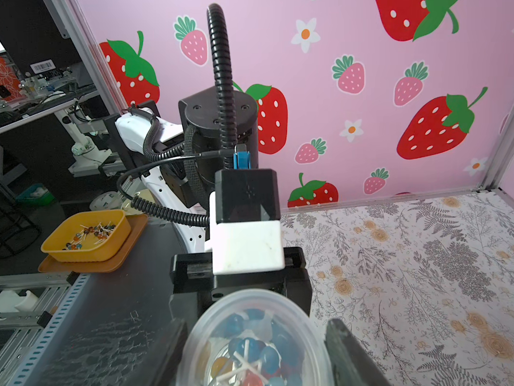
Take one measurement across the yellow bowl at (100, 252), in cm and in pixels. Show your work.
True size ≈ 26.4 cm
Edge pixels: (45, 239), (128, 234)
Size in pixels = √((128 − 45)² + (239 − 234)²) = 83 px
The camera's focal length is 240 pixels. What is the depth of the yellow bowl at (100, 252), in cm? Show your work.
Distance from the camera = focal length × true size / size in pixels = 240 × 26.4 / 83 = 76.3 cm
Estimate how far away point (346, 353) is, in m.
0.069
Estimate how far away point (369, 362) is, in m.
0.065
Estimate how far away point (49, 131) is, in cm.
111.9
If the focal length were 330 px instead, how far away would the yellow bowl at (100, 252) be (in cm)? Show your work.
Distance from the camera = focal length × true size / size in pixels = 330 × 26.4 / 83 = 105.0 cm
